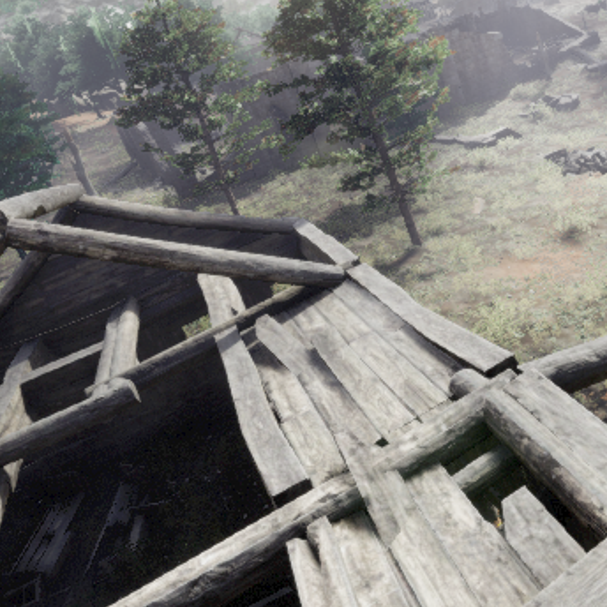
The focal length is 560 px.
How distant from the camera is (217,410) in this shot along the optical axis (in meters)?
15.5

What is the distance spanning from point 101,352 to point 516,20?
5177 centimetres

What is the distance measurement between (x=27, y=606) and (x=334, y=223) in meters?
16.2

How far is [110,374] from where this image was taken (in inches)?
390

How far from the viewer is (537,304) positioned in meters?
14.4

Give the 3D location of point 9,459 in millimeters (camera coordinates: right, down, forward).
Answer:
(-4306, 2232, 9177)

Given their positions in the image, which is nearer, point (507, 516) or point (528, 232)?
point (507, 516)

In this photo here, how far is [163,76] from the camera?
901 inches

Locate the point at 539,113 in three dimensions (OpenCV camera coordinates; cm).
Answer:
(1507, -1214, 3367)

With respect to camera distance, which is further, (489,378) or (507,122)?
(507,122)

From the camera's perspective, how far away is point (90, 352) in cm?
1127

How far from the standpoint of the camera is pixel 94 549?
12762 mm

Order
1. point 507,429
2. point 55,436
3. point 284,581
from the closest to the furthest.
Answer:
point 507,429 → point 55,436 → point 284,581

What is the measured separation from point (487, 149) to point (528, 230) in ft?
38.7

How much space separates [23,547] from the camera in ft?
44.8

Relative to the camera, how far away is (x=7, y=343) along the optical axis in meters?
13.4

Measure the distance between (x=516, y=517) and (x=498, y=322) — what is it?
976 centimetres

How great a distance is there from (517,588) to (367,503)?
4.70 ft

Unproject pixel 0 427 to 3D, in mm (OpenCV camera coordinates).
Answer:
(-4782, 1900, 9833)

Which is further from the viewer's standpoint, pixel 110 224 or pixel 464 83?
pixel 464 83

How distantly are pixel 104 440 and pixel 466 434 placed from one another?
11.4 metres

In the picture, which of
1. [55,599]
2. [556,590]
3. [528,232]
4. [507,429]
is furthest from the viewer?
[528,232]

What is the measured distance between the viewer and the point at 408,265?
19.1 meters
